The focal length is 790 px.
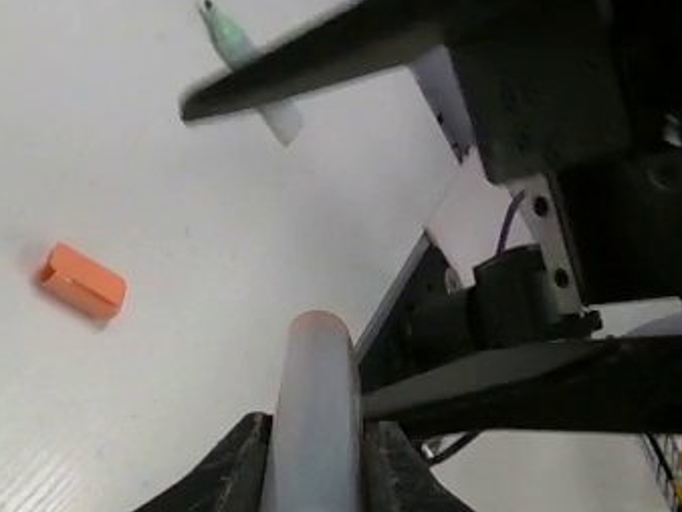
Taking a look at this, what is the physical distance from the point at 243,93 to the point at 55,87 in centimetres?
28.4

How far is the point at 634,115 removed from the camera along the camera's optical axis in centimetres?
17.2

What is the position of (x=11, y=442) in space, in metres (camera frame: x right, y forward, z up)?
(-0.143, 0.335, -0.081)

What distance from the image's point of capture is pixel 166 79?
1.595 ft

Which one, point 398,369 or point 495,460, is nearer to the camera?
point 398,369

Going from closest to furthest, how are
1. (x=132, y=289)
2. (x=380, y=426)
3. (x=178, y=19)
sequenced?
(x=380, y=426) → (x=132, y=289) → (x=178, y=19)

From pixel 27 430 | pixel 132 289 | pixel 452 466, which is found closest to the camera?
pixel 27 430

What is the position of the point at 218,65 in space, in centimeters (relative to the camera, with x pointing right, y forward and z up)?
(-7.9, 53.1, 12.2)

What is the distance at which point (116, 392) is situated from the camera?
38.7 cm

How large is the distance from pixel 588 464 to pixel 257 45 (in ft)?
1.878

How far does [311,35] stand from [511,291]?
38.6cm

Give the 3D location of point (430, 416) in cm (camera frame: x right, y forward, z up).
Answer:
(1.9, 16.8, -3.5)

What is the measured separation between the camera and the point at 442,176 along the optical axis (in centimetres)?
75.2

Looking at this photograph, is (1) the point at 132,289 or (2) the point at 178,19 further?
(2) the point at 178,19

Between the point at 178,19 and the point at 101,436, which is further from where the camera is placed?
the point at 178,19

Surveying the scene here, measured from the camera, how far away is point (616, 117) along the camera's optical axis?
172 millimetres

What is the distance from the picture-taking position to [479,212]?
0.778 meters

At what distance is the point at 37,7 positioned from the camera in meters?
0.424

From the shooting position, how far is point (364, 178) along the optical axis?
2.082 feet

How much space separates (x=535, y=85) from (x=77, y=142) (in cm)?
29.5

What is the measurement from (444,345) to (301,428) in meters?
0.458

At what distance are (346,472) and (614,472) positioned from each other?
0.884 meters

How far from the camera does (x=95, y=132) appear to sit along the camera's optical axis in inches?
16.92
